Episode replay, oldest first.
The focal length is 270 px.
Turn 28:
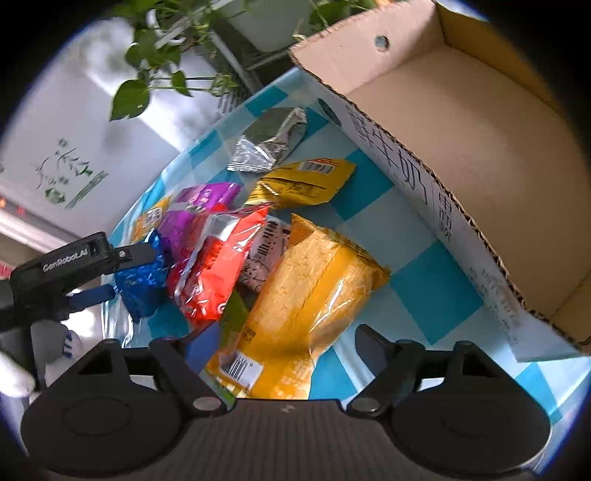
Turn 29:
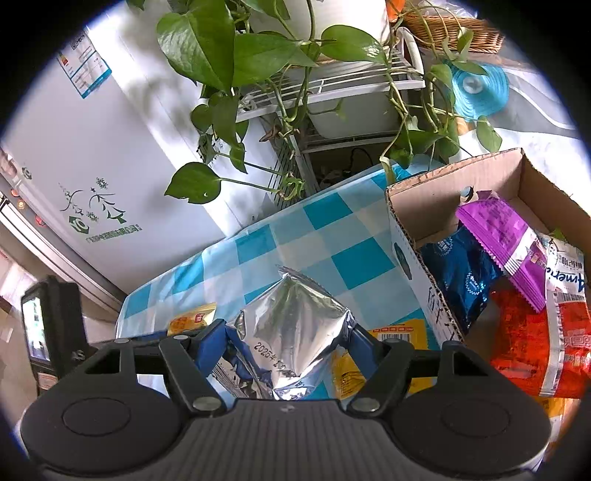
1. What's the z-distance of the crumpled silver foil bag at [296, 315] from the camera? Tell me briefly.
12.7 cm from the camera.
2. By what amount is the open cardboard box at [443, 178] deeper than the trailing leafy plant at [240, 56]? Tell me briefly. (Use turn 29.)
Roughly 5.0 cm farther from the camera.
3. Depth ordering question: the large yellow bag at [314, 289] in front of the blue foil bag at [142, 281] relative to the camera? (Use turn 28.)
yes
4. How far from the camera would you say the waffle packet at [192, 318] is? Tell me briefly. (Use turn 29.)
I'd say 32.1 cm.
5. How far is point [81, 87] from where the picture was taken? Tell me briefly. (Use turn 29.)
Its depth is about 20.6 cm.
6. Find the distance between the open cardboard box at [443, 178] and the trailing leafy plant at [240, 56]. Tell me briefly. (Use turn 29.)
Looks like 20.5 cm.
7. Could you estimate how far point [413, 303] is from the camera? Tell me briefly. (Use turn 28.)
Its depth is about 16.4 cm.
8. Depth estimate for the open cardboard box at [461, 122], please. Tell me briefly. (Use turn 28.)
Close to 17.8 cm.
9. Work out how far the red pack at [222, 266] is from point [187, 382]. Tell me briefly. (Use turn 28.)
They're about 11.0 cm apart.
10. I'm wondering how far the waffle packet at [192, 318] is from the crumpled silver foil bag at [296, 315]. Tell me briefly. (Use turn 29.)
I'd say 23.5 cm.
